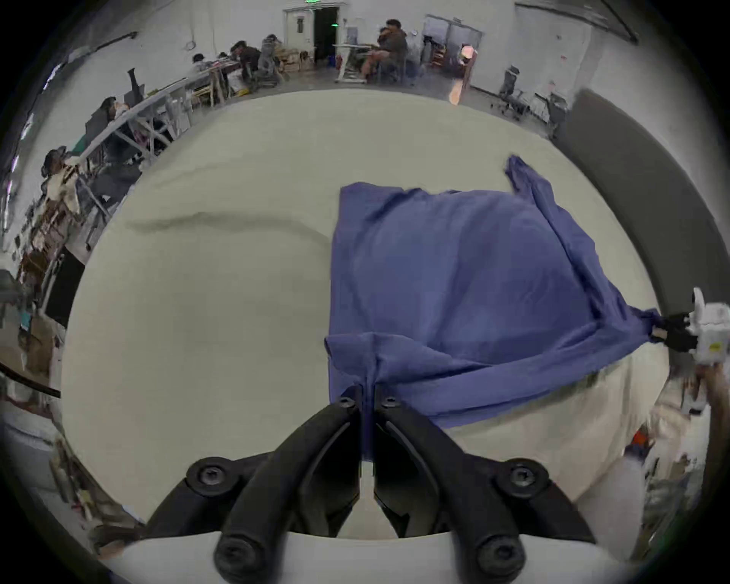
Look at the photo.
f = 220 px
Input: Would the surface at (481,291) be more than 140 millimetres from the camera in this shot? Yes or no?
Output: yes
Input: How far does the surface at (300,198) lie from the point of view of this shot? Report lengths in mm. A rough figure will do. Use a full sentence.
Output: The surface at (300,198) lies at roughly 326 millimetres from the camera.
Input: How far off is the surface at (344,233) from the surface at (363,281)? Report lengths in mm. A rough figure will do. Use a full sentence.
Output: Measured point to point, the surface at (363,281) and the surface at (344,233) are 67 millimetres apart.
